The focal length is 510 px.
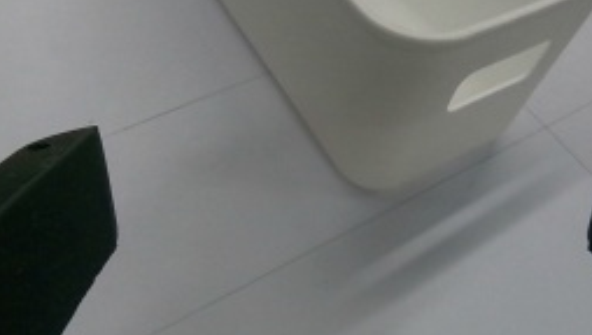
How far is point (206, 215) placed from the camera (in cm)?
21.2

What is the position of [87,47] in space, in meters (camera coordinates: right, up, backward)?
(-0.105, 0.060, -0.262)

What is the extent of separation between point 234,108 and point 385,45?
0.383ft

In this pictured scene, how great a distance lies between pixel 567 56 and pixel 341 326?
0.190 meters

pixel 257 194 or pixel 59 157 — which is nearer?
pixel 59 157

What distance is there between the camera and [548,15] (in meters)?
0.146

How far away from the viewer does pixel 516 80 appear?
18.3 cm

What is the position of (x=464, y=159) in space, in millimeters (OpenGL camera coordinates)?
(77, 4, -228)

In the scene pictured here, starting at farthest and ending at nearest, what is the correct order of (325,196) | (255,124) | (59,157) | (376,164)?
(255,124) > (325,196) > (376,164) > (59,157)

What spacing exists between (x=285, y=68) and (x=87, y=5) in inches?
5.04

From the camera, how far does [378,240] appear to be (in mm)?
206

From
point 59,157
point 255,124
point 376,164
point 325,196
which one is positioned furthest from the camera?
point 255,124

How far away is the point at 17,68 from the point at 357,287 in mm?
195

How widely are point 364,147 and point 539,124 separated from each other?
107mm

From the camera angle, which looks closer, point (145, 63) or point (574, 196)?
point (574, 196)

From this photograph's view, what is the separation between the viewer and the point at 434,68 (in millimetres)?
142

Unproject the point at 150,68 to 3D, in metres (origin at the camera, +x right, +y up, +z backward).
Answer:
(-0.071, 0.049, -0.255)

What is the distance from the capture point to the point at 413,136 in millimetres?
176

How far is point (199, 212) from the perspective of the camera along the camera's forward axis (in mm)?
212

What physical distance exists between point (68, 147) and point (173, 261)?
0.126 meters

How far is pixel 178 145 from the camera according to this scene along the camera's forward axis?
0.230m

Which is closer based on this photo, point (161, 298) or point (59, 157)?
point (59, 157)

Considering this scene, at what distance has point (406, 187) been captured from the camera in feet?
0.721
